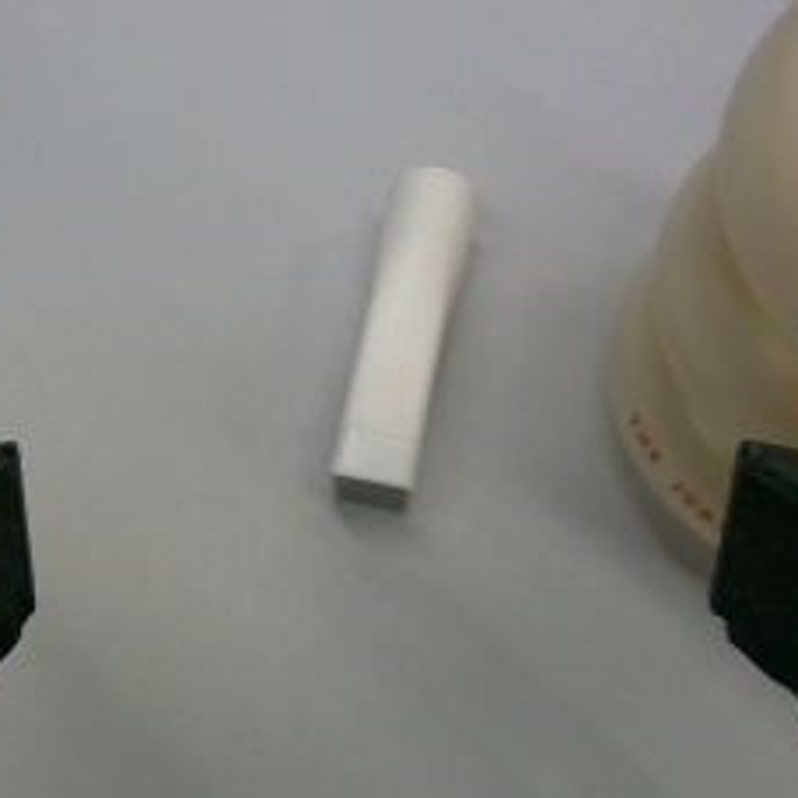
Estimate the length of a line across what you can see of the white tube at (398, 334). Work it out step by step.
Actual span ≈ 1.8 cm
Edge pixels: (366, 328), (438, 343)
Span in the image = √((438 - 366)² + (343 - 328)²) = 74 px
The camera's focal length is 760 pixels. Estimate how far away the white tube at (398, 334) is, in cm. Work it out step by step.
Depth = focal length × actual span / span in the image = 760 × 1.8 / 74 = 18.5 cm
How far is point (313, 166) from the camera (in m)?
0.23
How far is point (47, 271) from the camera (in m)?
0.23
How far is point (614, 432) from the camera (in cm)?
19.1
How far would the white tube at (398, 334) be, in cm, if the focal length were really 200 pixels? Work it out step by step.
Depth = focal length × actual span / span in the image = 200 × 1.8 / 74 = 4.9 cm
